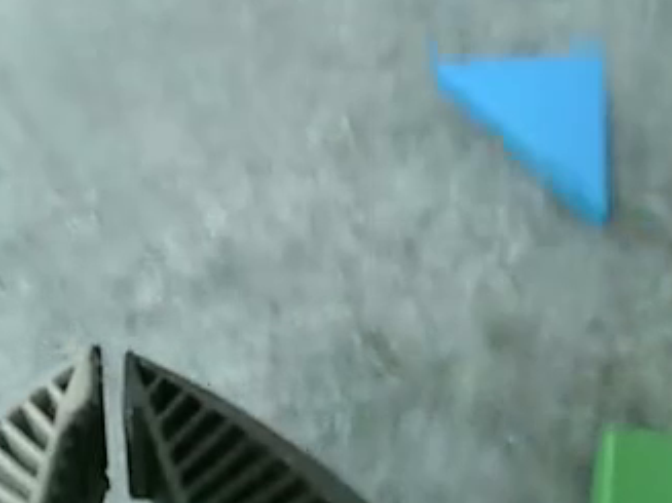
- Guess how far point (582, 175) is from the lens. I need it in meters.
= 0.185
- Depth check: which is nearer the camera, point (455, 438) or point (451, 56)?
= point (455, 438)
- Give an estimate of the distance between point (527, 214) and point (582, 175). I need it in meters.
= 0.015
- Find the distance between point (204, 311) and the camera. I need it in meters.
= 0.194
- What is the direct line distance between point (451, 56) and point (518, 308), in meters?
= 0.062
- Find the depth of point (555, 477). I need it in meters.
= 0.172
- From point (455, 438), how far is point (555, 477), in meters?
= 0.018
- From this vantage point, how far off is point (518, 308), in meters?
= 0.187
